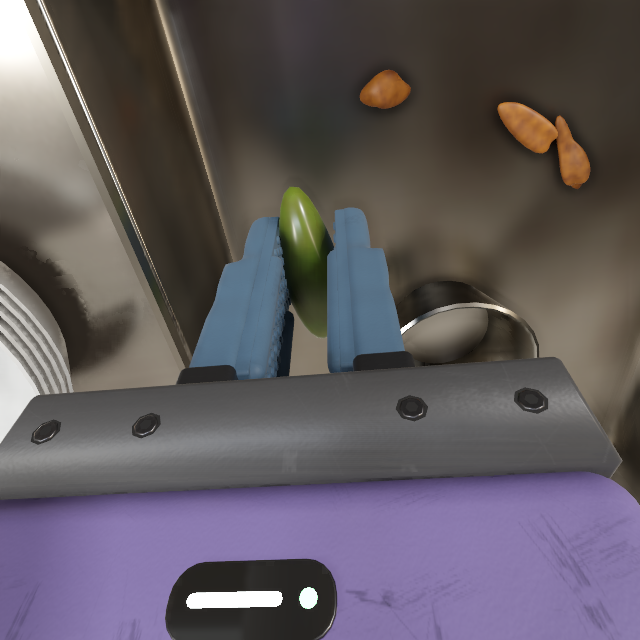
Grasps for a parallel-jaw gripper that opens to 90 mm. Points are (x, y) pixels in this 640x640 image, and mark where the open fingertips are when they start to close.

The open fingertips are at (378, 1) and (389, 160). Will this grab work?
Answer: Yes

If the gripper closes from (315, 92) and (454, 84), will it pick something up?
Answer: No

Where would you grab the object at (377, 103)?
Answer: [[382, 133], [389, 37]]

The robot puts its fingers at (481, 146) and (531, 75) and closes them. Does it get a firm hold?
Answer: Yes

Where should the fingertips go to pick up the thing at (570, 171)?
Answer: [[490, 180], [603, 95]]

